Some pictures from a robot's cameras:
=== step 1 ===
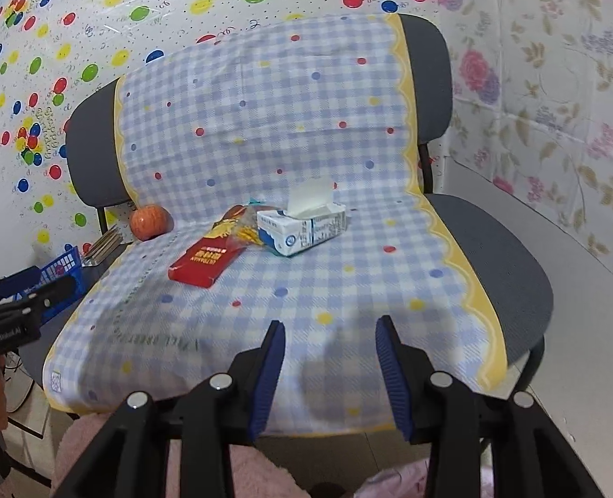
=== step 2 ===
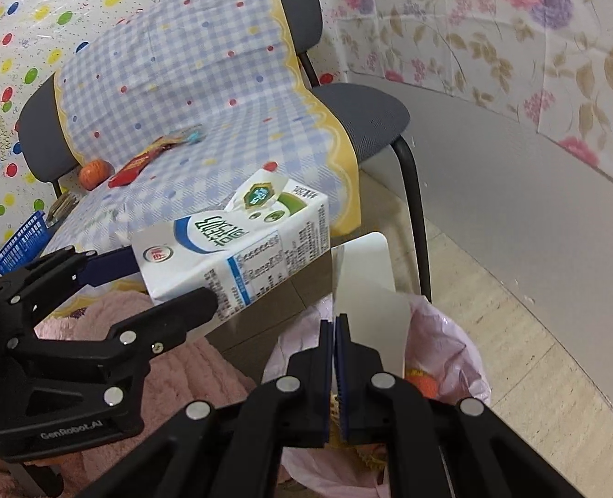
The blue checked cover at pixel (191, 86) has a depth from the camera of 51 cm.
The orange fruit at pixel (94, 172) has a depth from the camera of 51 cm.
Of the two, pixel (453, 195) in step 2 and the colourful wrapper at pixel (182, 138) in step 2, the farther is pixel (453, 195) in step 2.
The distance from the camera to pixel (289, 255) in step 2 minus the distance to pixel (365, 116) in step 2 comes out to -16 cm.
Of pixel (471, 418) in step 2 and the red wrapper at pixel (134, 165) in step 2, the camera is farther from the red wrapper at pixel (134, 165) in step 2.
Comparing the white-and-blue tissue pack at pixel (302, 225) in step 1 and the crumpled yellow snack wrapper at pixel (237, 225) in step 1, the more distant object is the crumpled yellow snack wrapper.
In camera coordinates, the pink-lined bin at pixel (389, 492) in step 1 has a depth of 25 cm.
